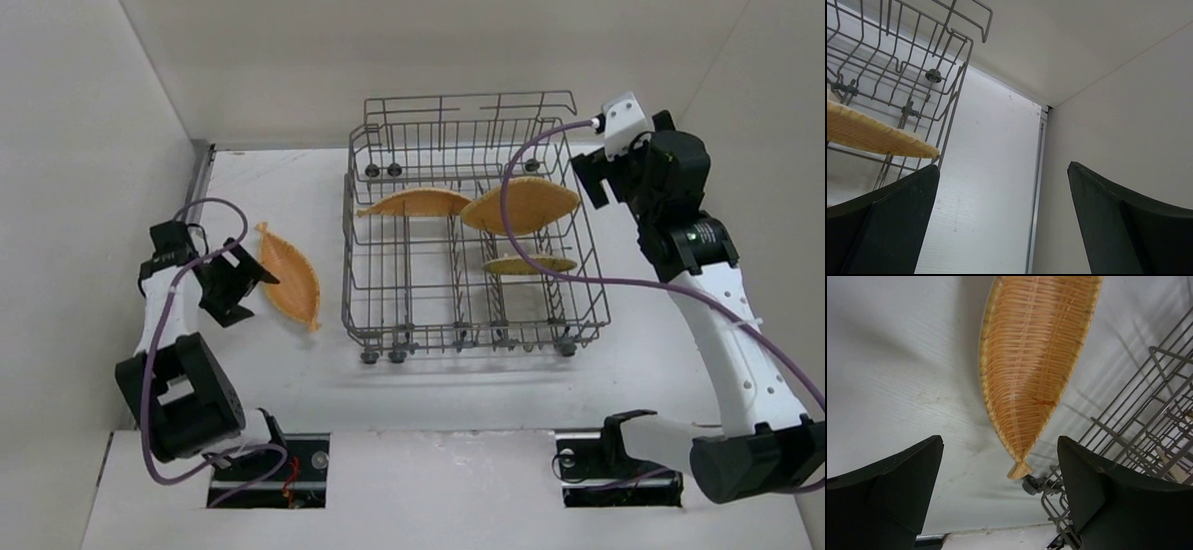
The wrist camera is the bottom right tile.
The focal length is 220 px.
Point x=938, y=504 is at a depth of twenty-nine centimetres.
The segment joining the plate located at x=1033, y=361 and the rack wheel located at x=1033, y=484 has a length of twenty centimetres.
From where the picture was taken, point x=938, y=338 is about seventeen centimetres away.
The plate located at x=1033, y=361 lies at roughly twenty-two centimetres from the camera.
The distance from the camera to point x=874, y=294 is fourteen centimetres.
